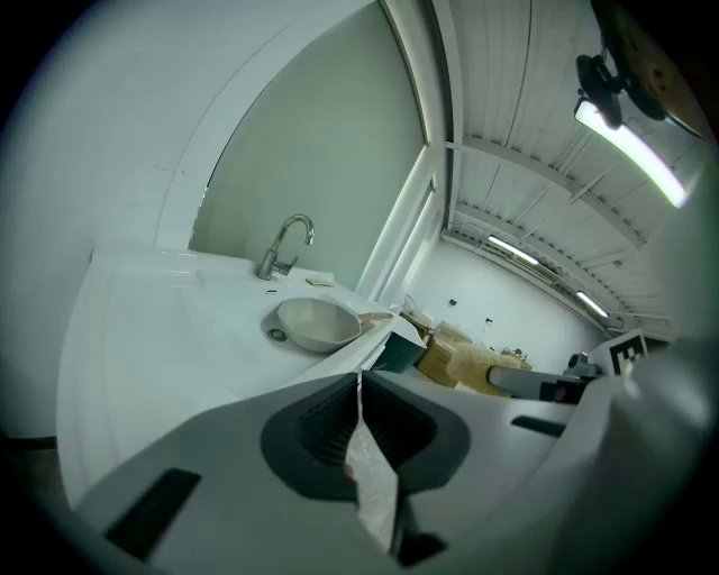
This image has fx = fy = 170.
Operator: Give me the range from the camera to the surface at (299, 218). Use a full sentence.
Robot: Looking through the camera, the surface at (299, 218) is about 0.49 metres away.
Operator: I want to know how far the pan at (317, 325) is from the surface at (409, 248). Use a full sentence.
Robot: Going straight from the pan at (317, 325) to the surface at (409, 248) covers 2.53 metres.
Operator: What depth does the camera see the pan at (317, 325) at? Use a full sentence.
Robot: From the lens, the pan at (317, 325) is about 0.70 metres away.
